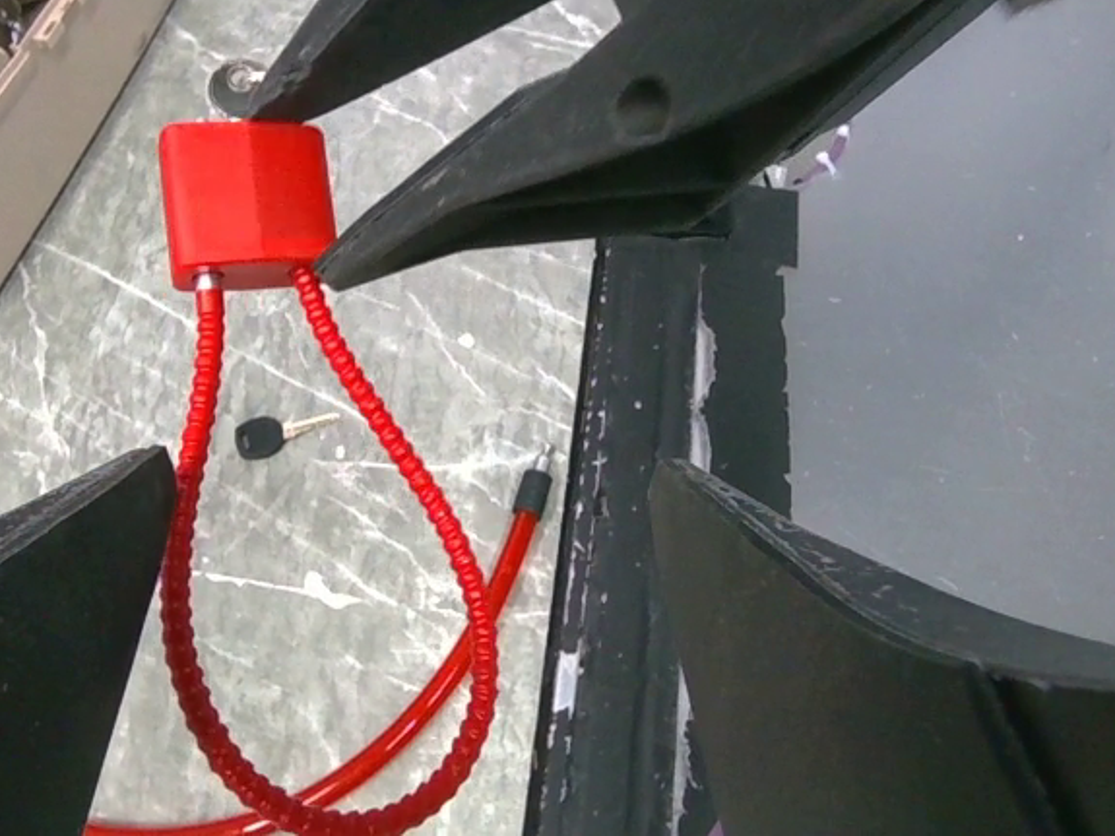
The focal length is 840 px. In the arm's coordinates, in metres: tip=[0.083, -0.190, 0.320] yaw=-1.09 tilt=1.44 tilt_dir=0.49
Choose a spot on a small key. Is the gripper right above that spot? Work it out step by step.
Small key: at (260, 433)
Spot straight below the gripper: (480, 743)
Offset right in the picture: about -0.129 m
Offset up in the picture: about 0.172 m
Picture right, in the arm's axes = (cos(yaw), sin(yaw)) = (cos(-1.09), sin(-1.09)) = (0.462, -0.887)
Picture up, in the arm's axes = (-sin(yaw), cos(yaw)) = (0.887, 0.462)
Move = offset right * picture right + offset up * picture up = -0.129 * (0.462, -0.887) + 0.172 * (0.887, 0.462) = (0.093, 0.194) m
Goal = tip + move = (0.083, -0.190) + (0.093, 0.194) = (0.176, 0.004) m
Length of the move = sqrt(0.093^2 + 0.194^2) = 0.215 m
Lined up (within 0.02 m)? 0.215 >= 0.02, so no
